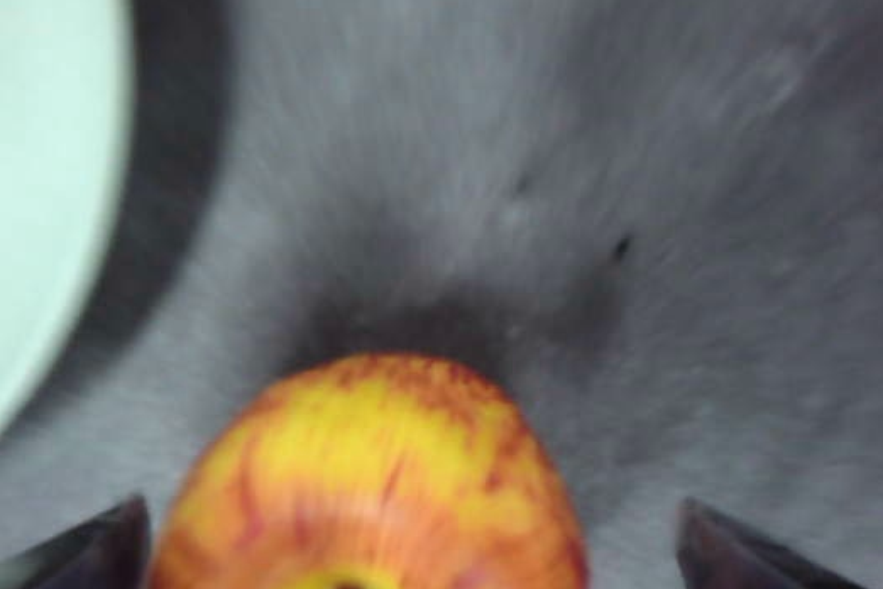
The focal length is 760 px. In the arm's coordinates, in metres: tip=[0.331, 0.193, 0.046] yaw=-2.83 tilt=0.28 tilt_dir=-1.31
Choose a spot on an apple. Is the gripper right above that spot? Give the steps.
Apple: at (366, 561)
Where the gripper would land: (417, 519)
Error right in the image ≈ -0.007 m
Error up in the image ≈ 0.003 m
Image right, in the arm's axes = (cos(yaw), sin(yaw)) = (cos(-2.83), sin(-2.83)) = (-0.952, -0.307)
Image up, in the arm's axes = (-sin(yaw), cos(yaw)) = (0.307, -0.952)
Move = error right * image right + error up * image up = -0.007 * (-0.952, -0.307) + 0.003 * (0.307, -0.952) = (0.008, -0.001) m
Goal = tip + move = (0.331, 0.193) + (0.008, -0.001) = (0.339, 0.192) m
Distance to move = sqrt(0.008^2 + (-0.001)^2) = 0.008 m
Lined up (within 0.02 m)? 0.008 < 0.02, so yes
